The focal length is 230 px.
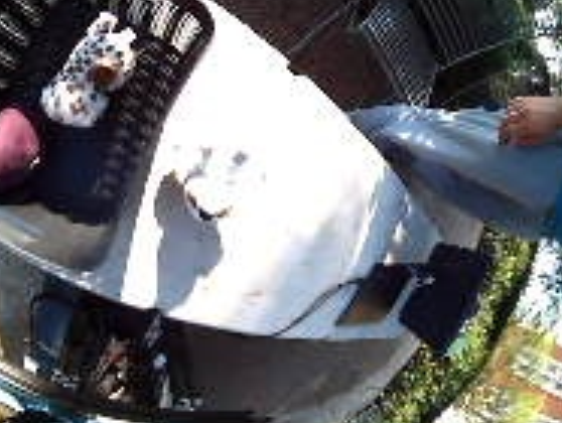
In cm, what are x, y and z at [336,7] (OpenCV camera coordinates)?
(36.4, -107.6, 92.9)

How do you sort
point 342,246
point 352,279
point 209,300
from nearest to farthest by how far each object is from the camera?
point 209,300 < point 342,246 < point 352,279

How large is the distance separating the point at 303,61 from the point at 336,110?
25.93 inches

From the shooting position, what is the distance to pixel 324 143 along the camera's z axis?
50.7 cm

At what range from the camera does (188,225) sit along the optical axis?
39.9 centimetres

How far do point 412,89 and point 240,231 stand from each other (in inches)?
32.18

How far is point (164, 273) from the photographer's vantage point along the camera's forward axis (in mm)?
409

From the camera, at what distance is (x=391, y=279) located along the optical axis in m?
0.849

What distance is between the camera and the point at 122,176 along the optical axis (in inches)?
12.02

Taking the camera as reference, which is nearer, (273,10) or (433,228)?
(273,10)

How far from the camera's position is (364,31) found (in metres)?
0.542

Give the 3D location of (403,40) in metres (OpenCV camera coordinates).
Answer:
(0.495, -0.600, 0.659)

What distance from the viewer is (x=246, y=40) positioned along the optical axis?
0.346 meters

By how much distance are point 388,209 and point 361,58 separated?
96.2 cm

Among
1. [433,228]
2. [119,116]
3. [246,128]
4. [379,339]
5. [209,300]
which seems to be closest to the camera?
[119,116]

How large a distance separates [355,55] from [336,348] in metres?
2.220

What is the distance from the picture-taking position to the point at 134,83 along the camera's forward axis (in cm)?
26.8

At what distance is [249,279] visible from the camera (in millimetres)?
514

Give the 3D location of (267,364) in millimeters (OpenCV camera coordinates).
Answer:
(-55, 1089, 1494)

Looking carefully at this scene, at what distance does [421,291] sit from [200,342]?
1.149 meters

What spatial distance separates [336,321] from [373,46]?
0.897 metres

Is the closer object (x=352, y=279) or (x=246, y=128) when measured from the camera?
(x=246, y=128)

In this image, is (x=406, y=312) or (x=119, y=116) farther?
(x=406, y=312)
